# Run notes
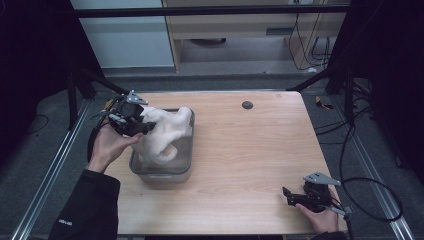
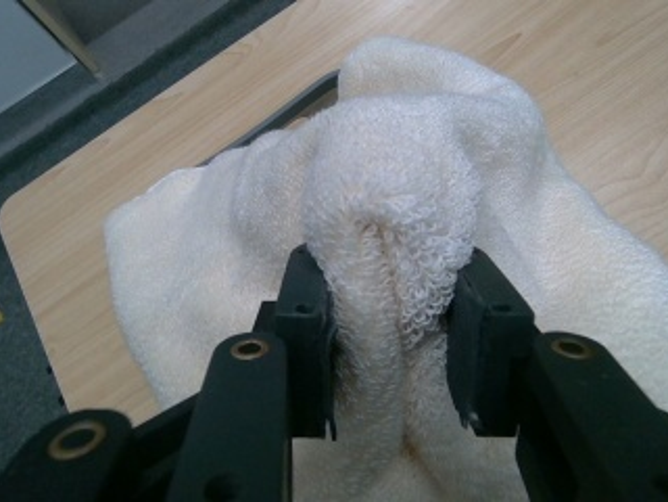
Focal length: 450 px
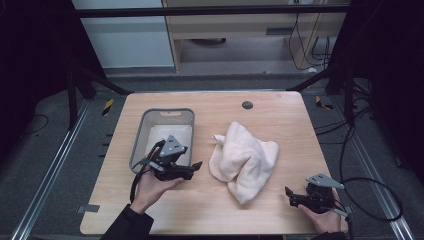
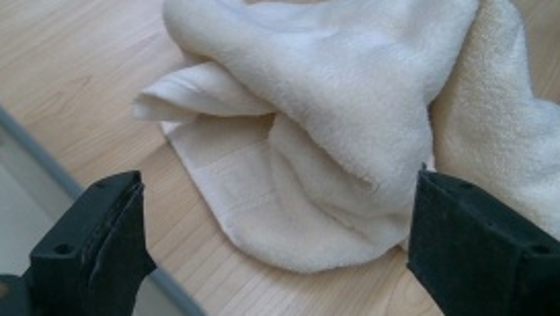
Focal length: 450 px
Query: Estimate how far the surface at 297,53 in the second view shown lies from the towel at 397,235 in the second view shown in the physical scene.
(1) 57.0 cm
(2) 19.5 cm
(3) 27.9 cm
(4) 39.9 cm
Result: (4) 39.9 cm
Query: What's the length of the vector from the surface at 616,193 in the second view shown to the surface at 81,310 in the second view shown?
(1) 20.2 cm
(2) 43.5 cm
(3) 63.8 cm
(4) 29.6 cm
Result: (2) 43.5 cm
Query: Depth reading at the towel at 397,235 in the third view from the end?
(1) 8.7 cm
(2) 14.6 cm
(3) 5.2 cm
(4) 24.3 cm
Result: (1) 8.7 cm
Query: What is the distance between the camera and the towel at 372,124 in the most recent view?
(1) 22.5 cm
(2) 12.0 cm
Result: (1) 22.5 cm
